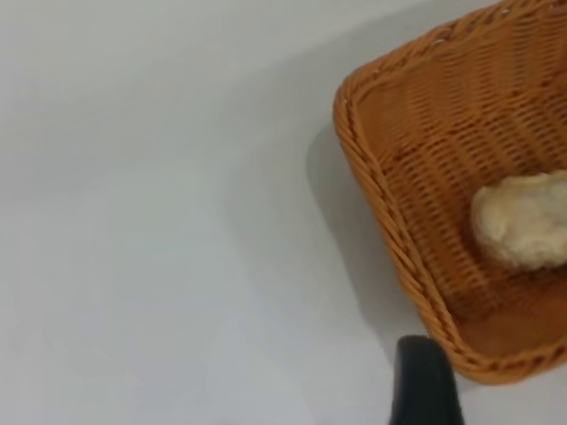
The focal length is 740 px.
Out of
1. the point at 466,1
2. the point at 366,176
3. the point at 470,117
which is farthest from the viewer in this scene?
the point at 466,1

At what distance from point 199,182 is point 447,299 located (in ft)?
0.60

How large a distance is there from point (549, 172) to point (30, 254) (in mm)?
347

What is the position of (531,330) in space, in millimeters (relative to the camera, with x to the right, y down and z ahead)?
(142, 68, 420)

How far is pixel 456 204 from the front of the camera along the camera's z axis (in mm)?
489

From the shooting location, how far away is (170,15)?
533 millimetres

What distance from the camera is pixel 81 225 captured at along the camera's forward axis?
1.598ft

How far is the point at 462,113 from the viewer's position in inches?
19.73

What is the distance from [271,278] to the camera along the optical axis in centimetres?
48.3

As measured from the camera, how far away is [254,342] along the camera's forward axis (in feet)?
1.54

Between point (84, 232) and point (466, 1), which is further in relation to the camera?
point (466, 1)

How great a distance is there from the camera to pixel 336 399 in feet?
1.51

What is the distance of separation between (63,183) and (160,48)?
0.385 ft

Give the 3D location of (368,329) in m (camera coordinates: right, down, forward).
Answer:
(0.055, 0.076, 0.476)

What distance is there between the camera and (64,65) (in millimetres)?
518

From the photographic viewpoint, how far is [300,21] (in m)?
0.54

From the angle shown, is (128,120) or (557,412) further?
(128,120)

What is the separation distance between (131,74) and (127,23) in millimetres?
39

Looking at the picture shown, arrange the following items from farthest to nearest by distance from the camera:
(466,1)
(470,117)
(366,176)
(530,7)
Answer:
(466,1) → (470,117) → (530,7) → (366,176)

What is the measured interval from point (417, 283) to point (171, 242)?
17.5cm

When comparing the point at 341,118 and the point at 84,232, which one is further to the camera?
the point at 84,232

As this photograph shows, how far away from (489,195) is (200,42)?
22.9 centimetres

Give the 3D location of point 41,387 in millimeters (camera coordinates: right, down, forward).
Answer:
(-147, 107, 457)
